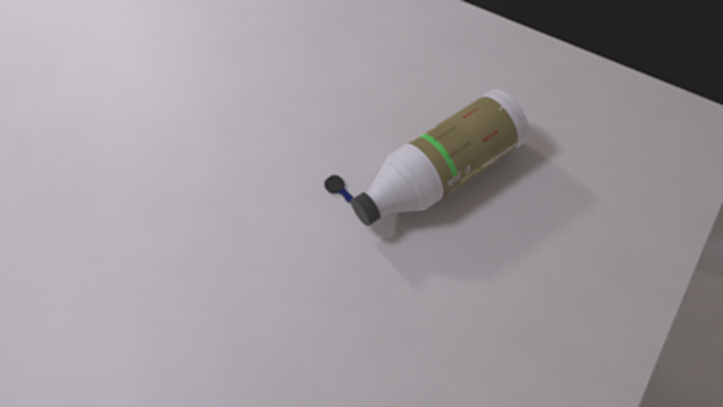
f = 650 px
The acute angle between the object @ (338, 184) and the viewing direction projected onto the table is 39 degrees.
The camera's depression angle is 59 degrees.
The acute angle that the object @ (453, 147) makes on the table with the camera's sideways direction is 36 degrees.
